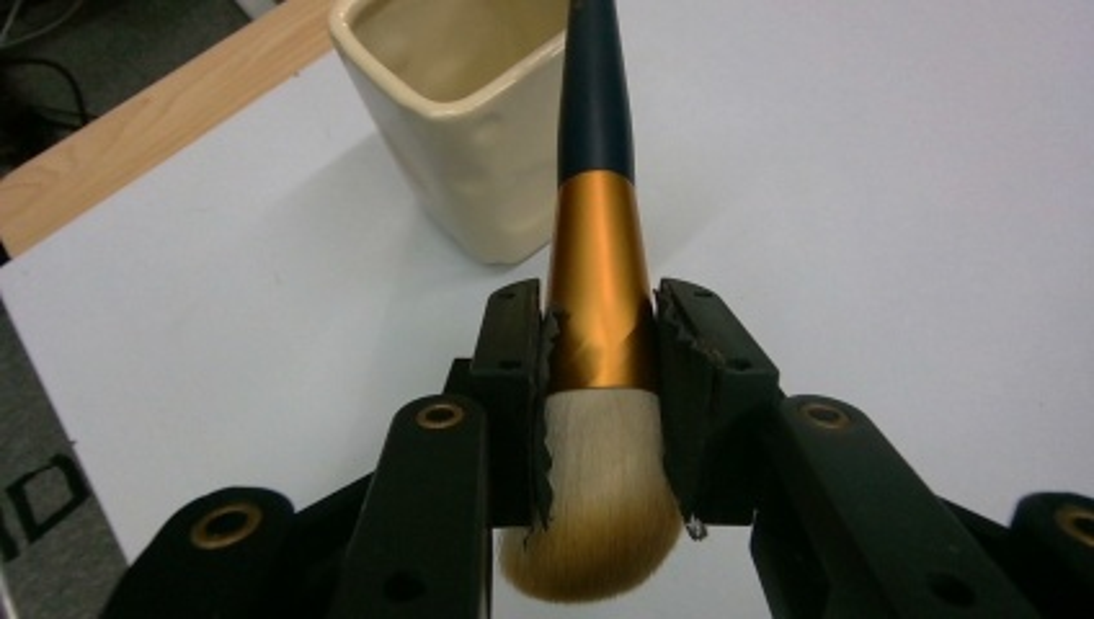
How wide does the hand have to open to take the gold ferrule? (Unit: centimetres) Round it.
Roughly 2 cm.
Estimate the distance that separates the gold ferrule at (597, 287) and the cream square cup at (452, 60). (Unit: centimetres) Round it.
The distance is about 20 cm.
